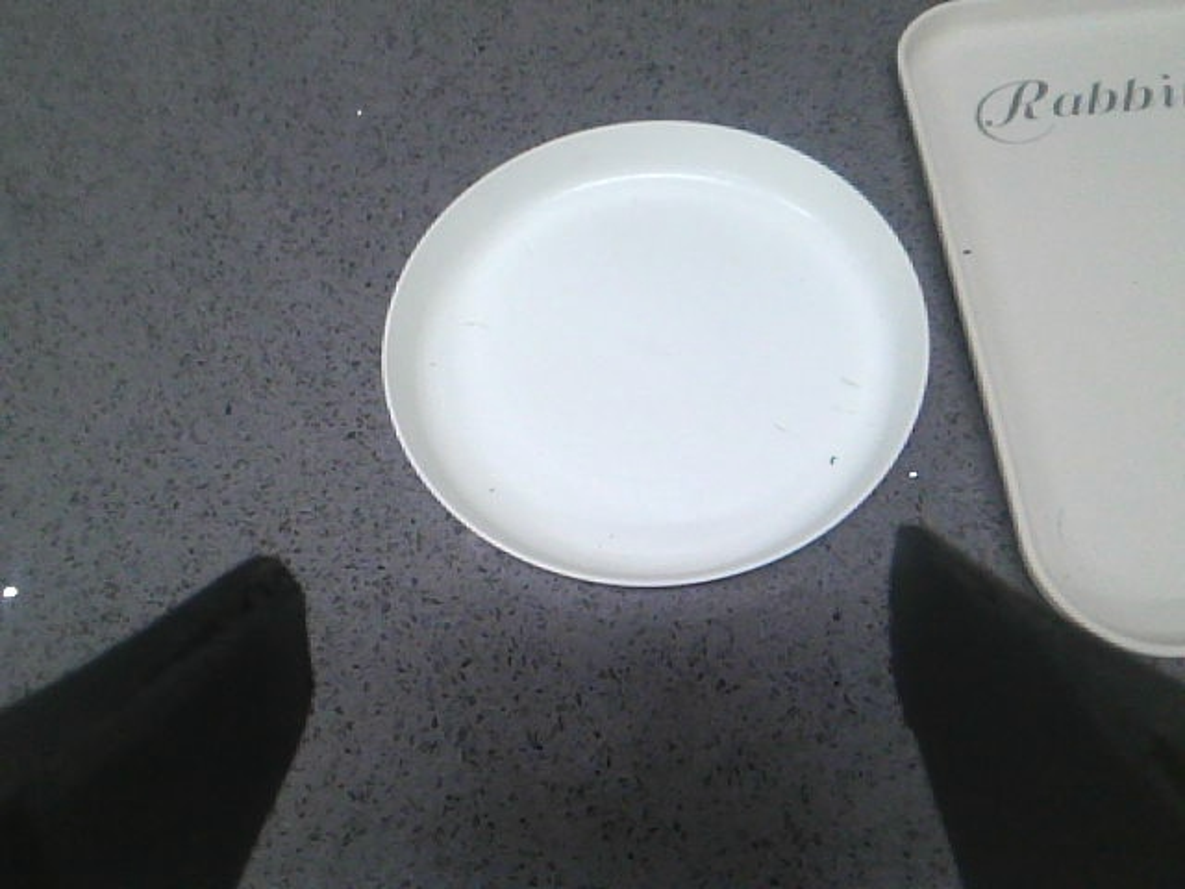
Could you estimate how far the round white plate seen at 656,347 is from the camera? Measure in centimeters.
32.8
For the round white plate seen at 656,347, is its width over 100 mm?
yes
